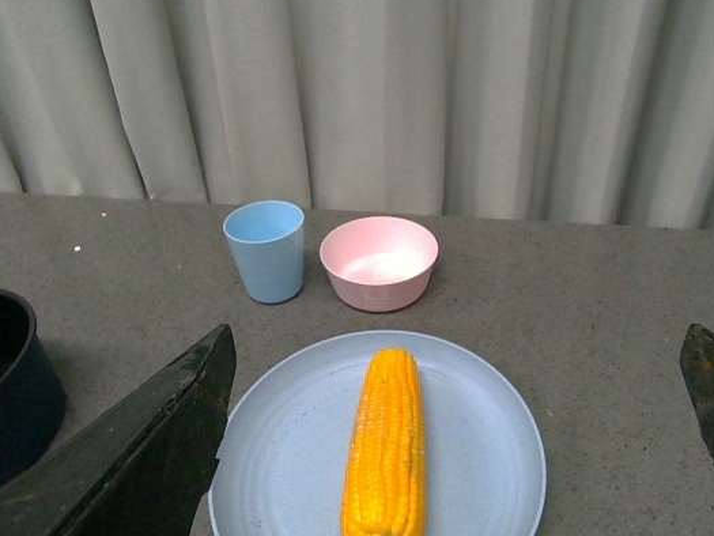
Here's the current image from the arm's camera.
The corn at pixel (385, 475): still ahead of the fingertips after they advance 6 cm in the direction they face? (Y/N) Y
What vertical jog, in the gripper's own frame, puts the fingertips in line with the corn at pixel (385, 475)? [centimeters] 23.1 cm down
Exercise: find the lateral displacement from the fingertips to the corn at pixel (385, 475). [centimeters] 1.9 cm left
